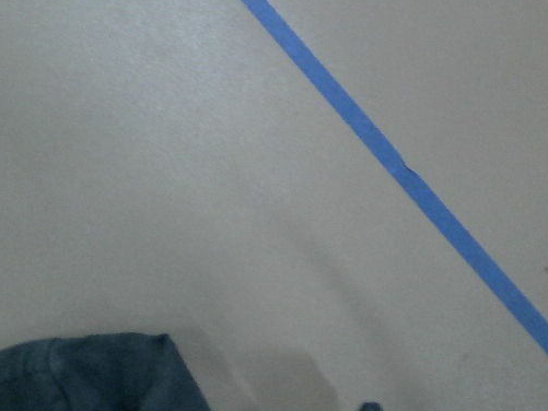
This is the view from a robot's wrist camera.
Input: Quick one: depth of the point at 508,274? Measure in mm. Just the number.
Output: 234
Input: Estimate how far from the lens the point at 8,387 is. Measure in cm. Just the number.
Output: 22.1
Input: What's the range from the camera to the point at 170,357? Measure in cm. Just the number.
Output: 21.2
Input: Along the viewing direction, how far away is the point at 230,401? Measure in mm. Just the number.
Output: 224
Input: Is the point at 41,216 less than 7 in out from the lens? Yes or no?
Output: No.
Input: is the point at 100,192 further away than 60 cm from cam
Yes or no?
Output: No.
